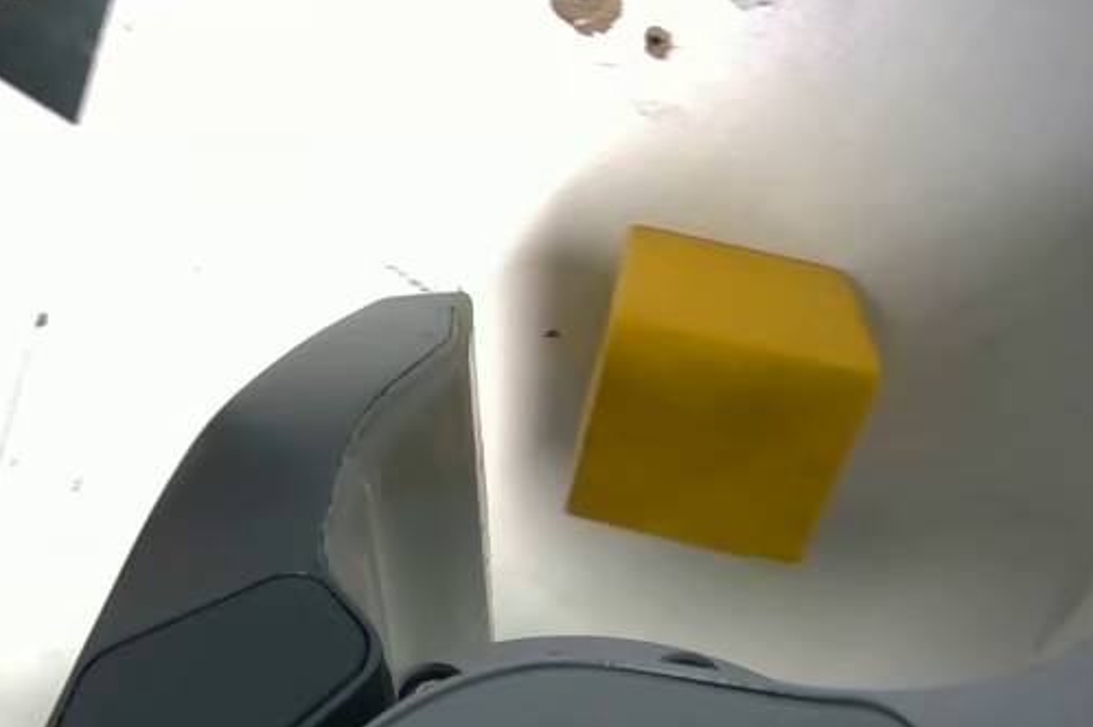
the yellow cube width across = 4.1 cm.
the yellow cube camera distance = 13.3 cm.
